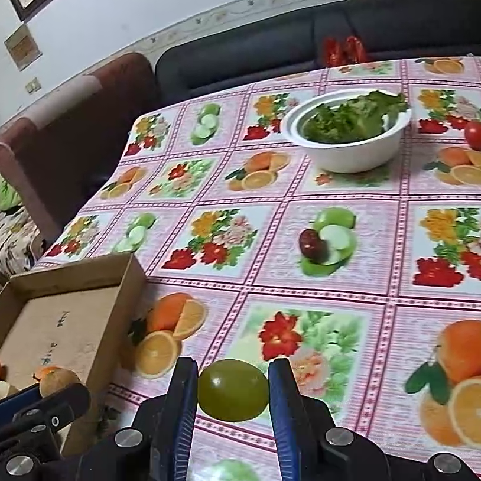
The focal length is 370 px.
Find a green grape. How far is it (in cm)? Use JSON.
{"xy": [233, 389], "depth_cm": 11.2}
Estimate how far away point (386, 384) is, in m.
0.205
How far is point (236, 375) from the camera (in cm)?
11.5
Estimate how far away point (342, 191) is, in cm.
35.4
